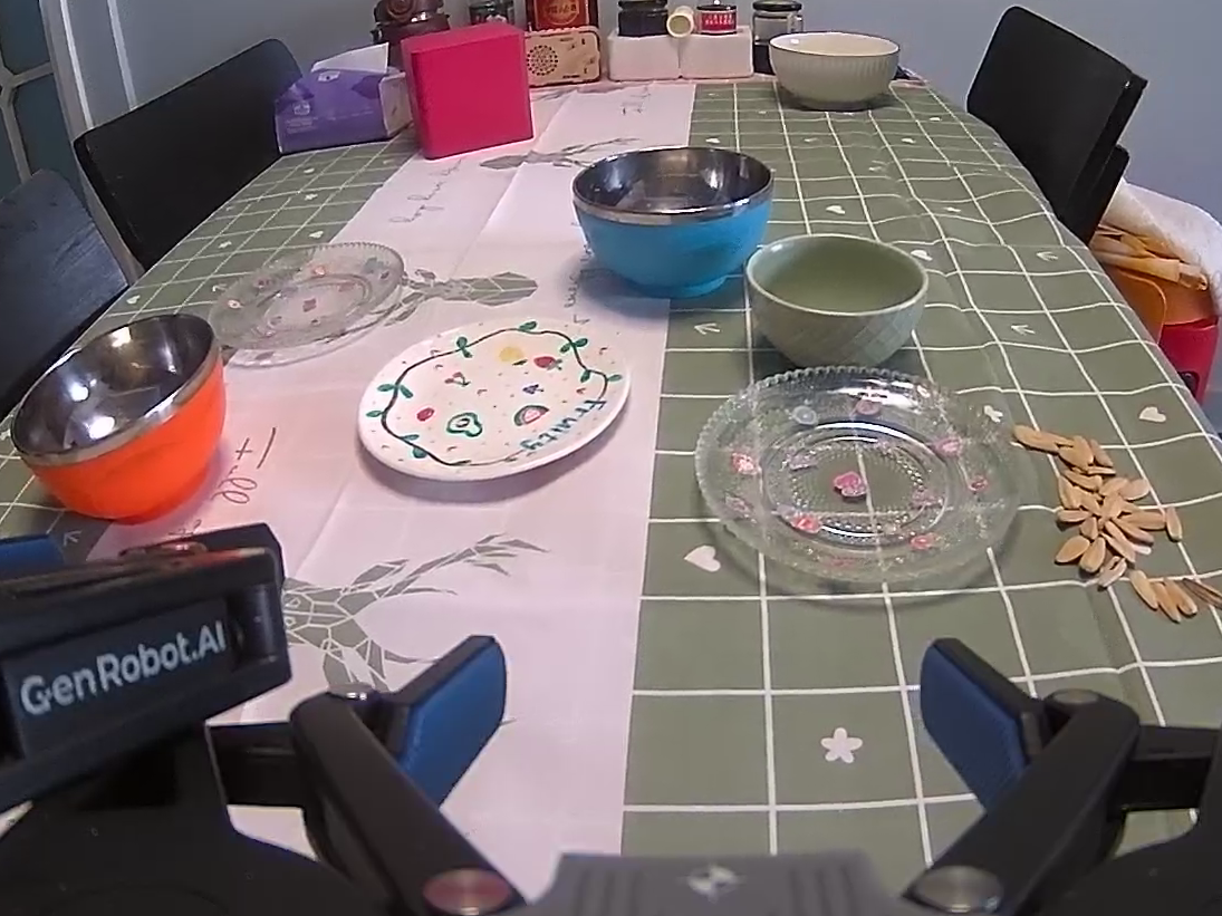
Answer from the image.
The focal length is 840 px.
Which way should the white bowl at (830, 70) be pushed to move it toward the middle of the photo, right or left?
Left.
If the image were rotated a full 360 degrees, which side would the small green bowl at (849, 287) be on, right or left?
Right.
